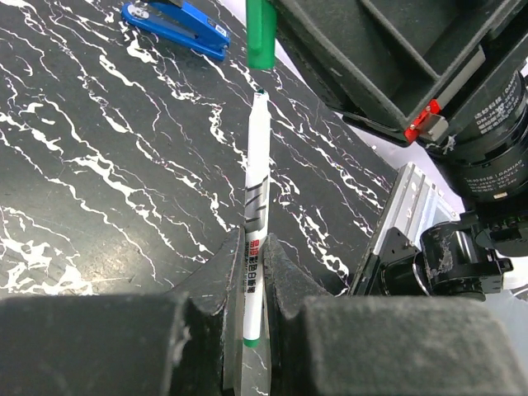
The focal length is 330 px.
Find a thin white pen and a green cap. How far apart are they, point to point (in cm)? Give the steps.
Thin white pen: at (259, 134), depth ~ 12.6 cm
Green cap: at (261, 16), depth ~ 11.2 cm
Offset across the image ~ 3.9 cm
Depth offset = 12.6 - 11.2 = 1.4 cm
Total distance = sqrt(offset across the image**2 + depth offset**2) = sqrt(3.9**2 + 1.4**2) = 4.1 cm
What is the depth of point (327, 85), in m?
0.151
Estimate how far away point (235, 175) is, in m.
0.408
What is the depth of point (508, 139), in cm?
17.6
